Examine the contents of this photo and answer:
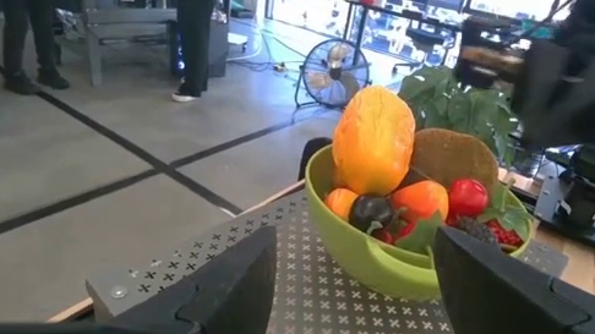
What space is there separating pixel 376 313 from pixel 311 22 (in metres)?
4.954

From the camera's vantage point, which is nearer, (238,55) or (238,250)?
(238,250)

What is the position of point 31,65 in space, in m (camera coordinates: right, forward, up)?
(-2.089, 3.274, 0.799)

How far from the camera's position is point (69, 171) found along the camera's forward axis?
2.146m

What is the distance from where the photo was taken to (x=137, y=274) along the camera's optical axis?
0.262 meters

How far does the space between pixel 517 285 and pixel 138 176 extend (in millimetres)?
2291

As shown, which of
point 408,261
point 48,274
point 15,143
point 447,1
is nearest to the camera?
point 408,261

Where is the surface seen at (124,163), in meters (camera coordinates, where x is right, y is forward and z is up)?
(-0.963, 2.288, 0.019)

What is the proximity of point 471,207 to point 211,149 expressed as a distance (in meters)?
2.420

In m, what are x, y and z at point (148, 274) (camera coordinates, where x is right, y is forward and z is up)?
(-0.096, 0.263, -0.070)

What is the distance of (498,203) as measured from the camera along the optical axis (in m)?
0.241

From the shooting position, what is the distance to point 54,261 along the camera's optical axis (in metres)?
1.585

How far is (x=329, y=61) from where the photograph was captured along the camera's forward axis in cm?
346.5

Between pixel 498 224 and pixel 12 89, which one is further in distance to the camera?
pixel 12 89

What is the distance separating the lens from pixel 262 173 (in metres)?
2.392

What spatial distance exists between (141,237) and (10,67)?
208.0 centimetres

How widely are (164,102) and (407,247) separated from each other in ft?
10.458

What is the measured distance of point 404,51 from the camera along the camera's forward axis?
4.051m

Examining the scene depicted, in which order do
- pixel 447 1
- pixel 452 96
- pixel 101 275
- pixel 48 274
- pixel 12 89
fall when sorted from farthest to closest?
pixel 447 1, pixel 12 89, pixel 48 274, pixel 452 96, pixel 101 275

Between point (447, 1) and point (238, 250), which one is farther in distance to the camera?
point (447, 1)

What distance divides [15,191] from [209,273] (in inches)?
89.76

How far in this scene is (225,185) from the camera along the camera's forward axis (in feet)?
7.269

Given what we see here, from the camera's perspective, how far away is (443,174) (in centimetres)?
25.3
